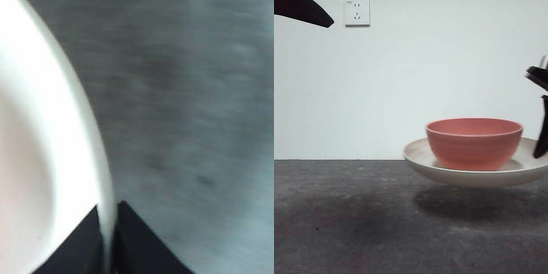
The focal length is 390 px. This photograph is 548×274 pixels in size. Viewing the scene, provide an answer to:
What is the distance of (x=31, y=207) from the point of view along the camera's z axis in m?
0.138

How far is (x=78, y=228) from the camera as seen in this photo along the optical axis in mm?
103

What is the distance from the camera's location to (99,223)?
10.7 cm

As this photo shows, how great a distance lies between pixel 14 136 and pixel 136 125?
2.93 inches

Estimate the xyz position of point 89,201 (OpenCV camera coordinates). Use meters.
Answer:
(-0.015, 0.021, 0.128)

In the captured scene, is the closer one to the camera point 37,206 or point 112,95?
point 37,206

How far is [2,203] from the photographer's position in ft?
0.473

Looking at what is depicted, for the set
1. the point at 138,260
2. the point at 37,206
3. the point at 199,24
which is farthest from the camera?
the point at 199,24

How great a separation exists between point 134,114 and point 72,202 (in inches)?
3.02

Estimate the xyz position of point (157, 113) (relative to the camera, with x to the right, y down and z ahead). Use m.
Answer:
(0.010, -0.011, 0.193)

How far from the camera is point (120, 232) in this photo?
102 mm

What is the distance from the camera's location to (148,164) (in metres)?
0.194

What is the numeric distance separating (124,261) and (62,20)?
0.156 m

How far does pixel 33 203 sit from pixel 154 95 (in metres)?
0.084

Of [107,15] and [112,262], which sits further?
[107,15]

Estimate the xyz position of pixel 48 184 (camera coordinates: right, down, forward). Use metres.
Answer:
(-0.030, 0.016, 0.133)

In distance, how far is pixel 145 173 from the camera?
195mm

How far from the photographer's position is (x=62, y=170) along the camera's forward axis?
13.0 cm

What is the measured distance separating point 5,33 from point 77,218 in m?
0.065

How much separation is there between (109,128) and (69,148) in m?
0.078

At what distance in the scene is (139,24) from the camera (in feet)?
0.644

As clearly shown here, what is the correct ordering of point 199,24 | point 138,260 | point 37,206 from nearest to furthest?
point 138,260
point 37,206
point 199,24
